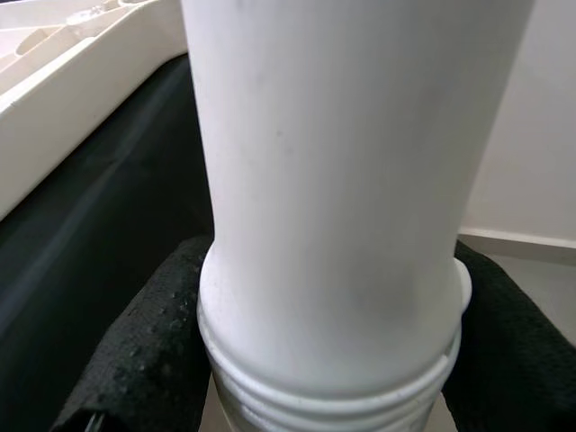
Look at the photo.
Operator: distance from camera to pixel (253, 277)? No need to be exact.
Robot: Pixel (253, 277) sits about 6 centimeters away.
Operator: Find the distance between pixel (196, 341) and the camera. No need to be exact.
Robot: About 6 centimeters from the camera.
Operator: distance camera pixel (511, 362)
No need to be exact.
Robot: 6 centimeters from the camera.
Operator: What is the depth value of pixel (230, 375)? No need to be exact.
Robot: Estimated at 6 centimeters.
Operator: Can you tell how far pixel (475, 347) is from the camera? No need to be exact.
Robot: I'd estimate 6 centimeters.
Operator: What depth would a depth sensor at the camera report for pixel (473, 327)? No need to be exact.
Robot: Depth: 6 centimeters.
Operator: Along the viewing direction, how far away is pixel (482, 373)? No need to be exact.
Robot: Its depth is about 6 centimeters.
